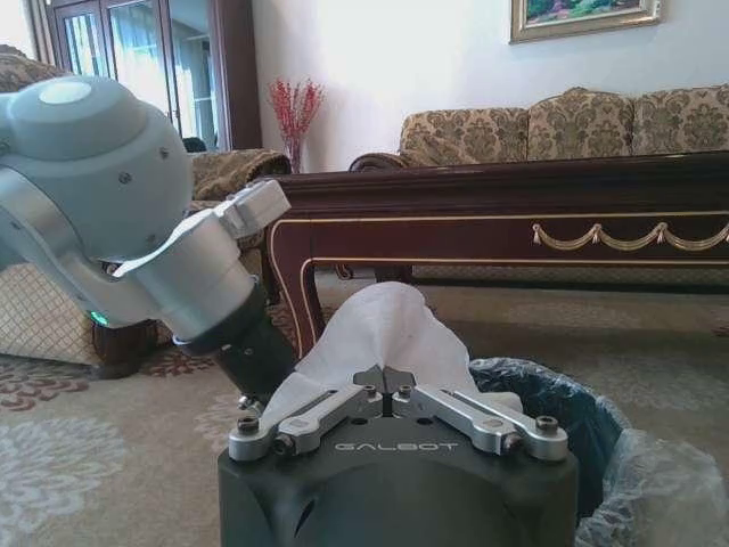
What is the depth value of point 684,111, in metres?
roughly 2.238 m
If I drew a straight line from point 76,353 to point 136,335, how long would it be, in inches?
roughly 5.6 in
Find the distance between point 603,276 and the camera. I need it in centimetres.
roughly 193.0 cm
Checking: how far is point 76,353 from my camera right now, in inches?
roughly 44.6 in
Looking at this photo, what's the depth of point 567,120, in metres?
roughly 2.433 m
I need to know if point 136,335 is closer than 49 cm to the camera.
nope
